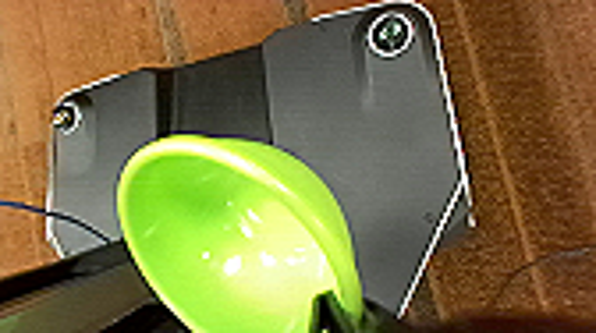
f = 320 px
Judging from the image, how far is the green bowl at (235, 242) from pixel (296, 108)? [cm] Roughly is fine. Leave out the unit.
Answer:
30
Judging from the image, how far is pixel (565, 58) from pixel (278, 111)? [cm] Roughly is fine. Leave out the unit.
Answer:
53
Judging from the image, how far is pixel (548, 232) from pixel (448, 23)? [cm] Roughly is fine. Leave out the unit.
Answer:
43
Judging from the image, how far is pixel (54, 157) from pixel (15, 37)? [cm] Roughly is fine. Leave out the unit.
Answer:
72
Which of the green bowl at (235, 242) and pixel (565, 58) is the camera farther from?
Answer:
pixel (565, 58)
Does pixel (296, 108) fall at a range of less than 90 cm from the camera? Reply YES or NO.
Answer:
YES
